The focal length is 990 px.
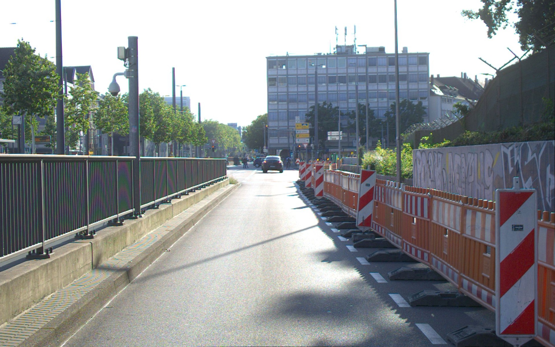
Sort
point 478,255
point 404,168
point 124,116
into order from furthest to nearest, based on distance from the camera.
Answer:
point 124,116, point 404,168, point 478,255

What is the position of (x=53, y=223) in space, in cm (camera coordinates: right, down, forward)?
(-227, 55, 1011)

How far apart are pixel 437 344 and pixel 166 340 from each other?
7.31 ft

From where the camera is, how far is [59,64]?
36.4 metres

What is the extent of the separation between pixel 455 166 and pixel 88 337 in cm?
1874

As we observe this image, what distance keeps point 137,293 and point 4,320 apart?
3317mm

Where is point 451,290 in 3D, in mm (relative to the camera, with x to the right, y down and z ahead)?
(2031, 1380, 11459)

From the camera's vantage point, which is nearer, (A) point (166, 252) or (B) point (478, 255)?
(B) point (478, 255)

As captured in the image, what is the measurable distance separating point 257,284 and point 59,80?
2646cm

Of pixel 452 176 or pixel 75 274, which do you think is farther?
pixel 452 176

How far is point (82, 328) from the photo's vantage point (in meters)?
8.47

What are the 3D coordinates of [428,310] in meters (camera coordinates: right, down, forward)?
(1.53, 1.40, 9.89)

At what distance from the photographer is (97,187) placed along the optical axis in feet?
41.4

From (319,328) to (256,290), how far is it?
2.38 metres

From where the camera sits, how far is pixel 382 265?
45.7 feet

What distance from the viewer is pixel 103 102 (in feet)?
154

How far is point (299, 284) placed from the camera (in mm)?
11811

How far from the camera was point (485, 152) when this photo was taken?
2200 centimetres

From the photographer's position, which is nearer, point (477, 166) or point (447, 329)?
point (447, 329)

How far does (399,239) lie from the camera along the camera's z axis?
1565 cm

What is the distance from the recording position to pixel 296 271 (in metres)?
13.0

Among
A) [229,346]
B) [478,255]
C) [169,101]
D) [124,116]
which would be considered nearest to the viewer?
[229,346]

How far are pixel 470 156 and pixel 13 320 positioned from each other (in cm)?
1728
